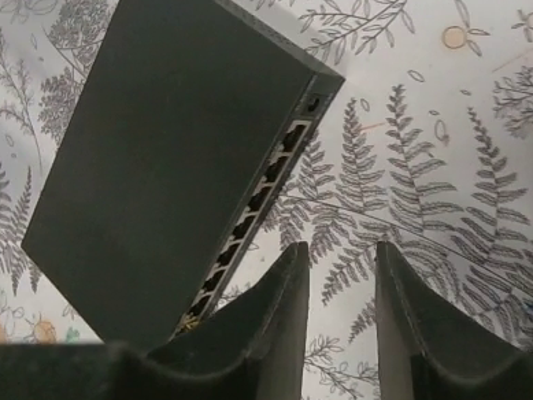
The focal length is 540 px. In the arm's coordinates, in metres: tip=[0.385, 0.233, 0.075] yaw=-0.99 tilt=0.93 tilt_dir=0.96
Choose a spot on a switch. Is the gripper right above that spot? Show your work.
Switch: at (167, 159)
Spot straight below the gripper: (413, 232)
Error right in the image ≈ -0.097 m
Error up in the image ≈ 0.028 m
Image right, in the arm's axes = (cos(yaw), sin(yaw)) = (cos(-0.99), sin(-0.99)) = (0.549, -0.836)
Image up, in the arm's axes = (-sin(yaw), cos(yaw)) = (0.836, 0.549)
Move = error right · image right + error up · image up = -0.097 · (0.549, -0.836) + 0.028 · (0.836, 0.549) = (-0.030, 0.096) m
Target = tip + move = (0.385, 0.233) + (-0.030, 0.096) = (0.355, 0.329) m
Distance to move = √((-0.030)² + 0.096²) = 0.101 m
Lined up (within 0.02 m)? 0.101 ≥ 0.02, so no
